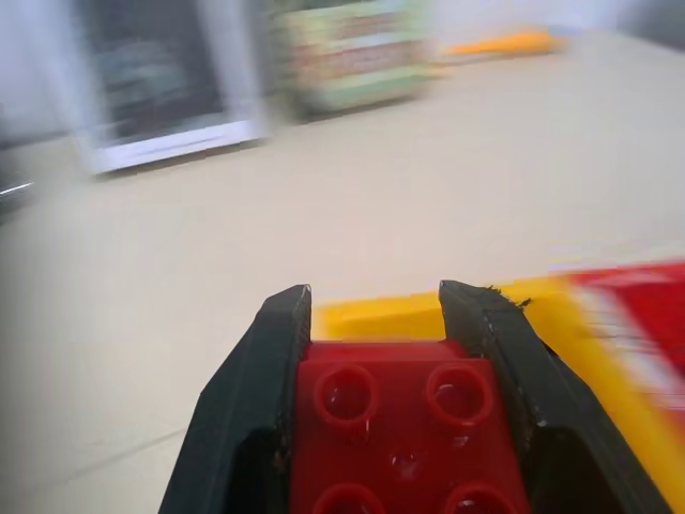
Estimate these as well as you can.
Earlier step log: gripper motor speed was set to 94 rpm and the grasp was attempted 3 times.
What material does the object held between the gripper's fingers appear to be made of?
It appears to be made of hard, glossy plastic.
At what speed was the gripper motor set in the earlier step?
94 rpm
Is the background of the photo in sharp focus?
No, the background is noticeably blurred.
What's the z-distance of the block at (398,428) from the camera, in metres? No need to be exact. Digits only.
0.06
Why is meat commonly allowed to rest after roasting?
Resting allows the juices to redistribute, so that less liquid is lost when the meat is carved.
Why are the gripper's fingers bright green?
The gripper's fingers are not green; they are black or dark grey.
